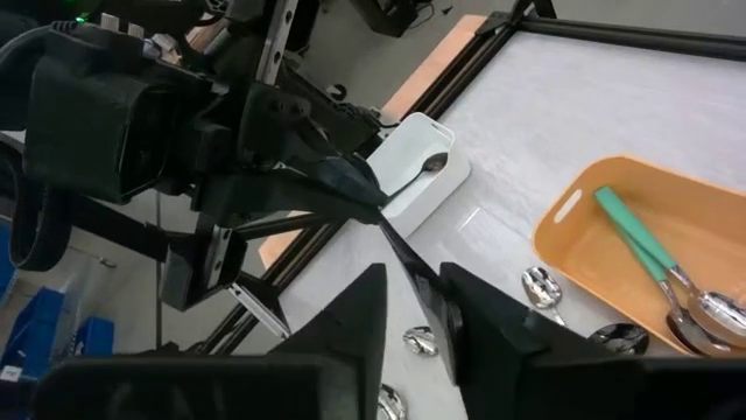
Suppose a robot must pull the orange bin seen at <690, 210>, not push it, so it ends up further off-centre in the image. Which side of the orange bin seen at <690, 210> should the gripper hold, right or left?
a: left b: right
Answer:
b: right
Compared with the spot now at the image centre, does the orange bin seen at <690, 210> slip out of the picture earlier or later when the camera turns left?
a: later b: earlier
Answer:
b: earlier
